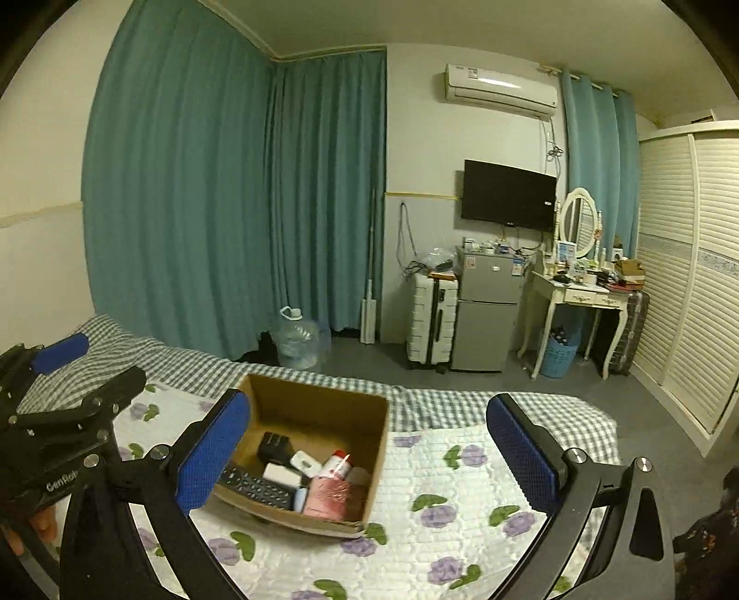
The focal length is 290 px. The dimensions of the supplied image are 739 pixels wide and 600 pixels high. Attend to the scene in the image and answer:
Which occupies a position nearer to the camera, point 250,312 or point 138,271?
point 138,271

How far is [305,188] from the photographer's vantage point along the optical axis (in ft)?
6.82

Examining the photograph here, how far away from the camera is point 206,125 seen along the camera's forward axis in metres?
1.20

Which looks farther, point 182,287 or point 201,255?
point 201,255

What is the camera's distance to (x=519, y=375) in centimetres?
179.2

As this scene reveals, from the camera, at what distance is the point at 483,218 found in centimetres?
184.1

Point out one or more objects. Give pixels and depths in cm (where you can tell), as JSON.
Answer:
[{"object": "water jug", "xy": [295, 339]}, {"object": "white quilt", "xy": [462, 485], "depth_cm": 35.4}, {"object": "pink pack", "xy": [325, 496], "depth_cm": 29.9}, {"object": "box", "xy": [318, 406], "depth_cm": 41.8}, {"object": "louvred wardrobe", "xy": [693, 277]}, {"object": "white suitcase", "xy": [432, 319], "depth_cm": 175.6}]

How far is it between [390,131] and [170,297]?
72.68 inches

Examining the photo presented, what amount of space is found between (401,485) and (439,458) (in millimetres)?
78

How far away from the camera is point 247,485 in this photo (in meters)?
0.29

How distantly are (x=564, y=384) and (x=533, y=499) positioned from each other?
211.2 centimetres

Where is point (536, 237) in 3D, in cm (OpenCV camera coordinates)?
(126.1, -54.5, 184.2)

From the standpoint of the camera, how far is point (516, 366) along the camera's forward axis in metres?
1.90

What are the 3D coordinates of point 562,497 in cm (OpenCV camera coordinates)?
(5.0, 4.8, 4.9)

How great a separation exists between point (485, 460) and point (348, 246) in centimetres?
198.5

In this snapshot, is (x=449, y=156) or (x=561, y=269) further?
(x=449, y=156)

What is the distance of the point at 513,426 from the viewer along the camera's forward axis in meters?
0.08

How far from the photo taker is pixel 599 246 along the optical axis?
5.410ft
